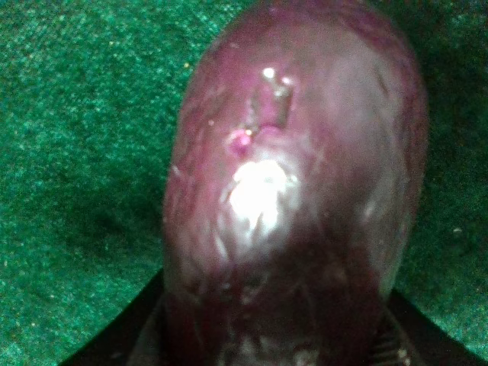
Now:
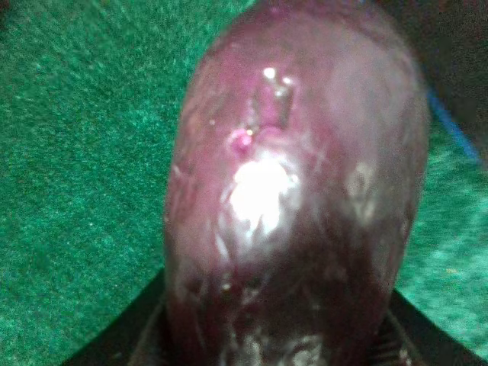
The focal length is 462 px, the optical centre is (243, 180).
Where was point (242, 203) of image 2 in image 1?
moved
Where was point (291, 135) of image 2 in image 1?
moved
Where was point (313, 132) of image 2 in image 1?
moved
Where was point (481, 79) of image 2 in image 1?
out of view
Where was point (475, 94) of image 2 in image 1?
out of view
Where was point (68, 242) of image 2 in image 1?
out of view
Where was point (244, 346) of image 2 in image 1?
moved
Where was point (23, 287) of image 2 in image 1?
out of view
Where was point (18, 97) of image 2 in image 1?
out of view
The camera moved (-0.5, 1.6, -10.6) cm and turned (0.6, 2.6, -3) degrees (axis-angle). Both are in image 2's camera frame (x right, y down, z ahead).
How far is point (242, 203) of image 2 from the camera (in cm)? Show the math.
In image 1: it moved, so can't triangulate
Depth ≈ 7.2 cm
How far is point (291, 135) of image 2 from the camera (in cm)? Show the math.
In image 1: it moved, so can't triangulate
Depth ≈ 7.2 cm
